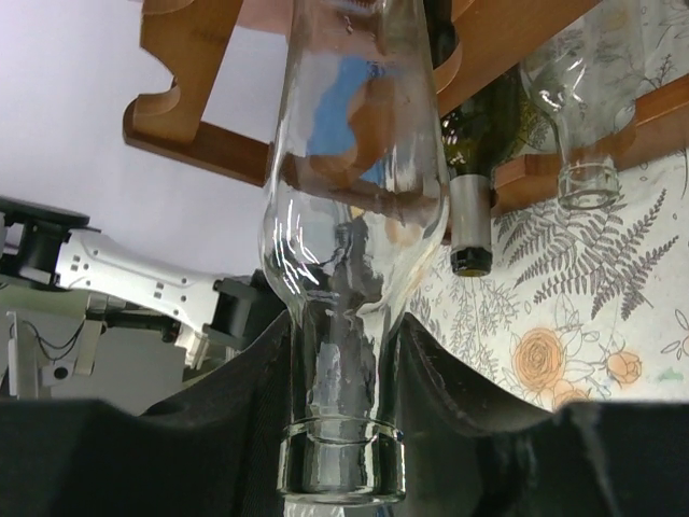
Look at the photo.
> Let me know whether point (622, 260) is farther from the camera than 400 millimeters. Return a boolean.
false
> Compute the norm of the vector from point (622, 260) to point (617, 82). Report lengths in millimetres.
95
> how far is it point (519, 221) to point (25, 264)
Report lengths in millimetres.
502
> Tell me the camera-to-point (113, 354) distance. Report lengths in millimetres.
2538
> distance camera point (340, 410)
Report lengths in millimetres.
111
